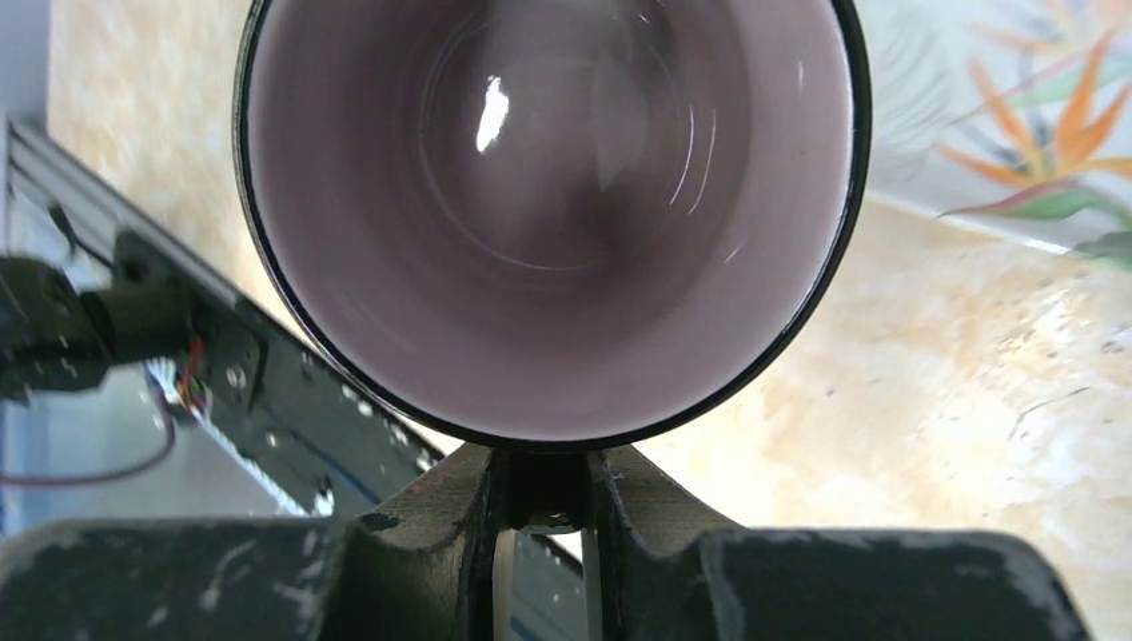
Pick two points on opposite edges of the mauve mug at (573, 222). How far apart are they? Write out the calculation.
Physical span ≈ 9.1 cm
Opposite edges: (251, 222), (844, 222)
Apparent span = 844 - 251 = 593 px
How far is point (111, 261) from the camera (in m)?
0.50
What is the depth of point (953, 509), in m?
0.23
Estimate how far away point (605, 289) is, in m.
0.14
